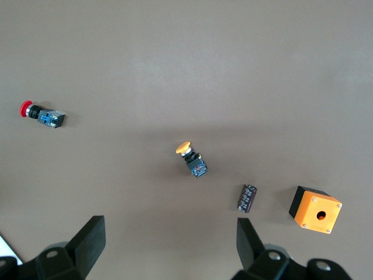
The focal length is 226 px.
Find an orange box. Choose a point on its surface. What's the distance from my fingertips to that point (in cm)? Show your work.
Where the fingertips would meet: pixel (172, 223), depth: about 16.4 cm
Orange box: pixel (315, 210), depth: about 49.5 cm
Forward = object depth - fingertip depth = 49.5 - 16.4 = 33.1 cm
Right of the fingertips: about 29.4 cm
Down from the fingertips: about 9.4 cm
Straight-line distance = sqrt(forward^2 + right^2 + down^2) = sqrt(33.1^2 + 29.4^2 + 9.4^2) = 45.3 cm
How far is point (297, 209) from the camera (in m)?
0.531
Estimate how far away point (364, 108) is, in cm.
51.5
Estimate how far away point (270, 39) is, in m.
0.485
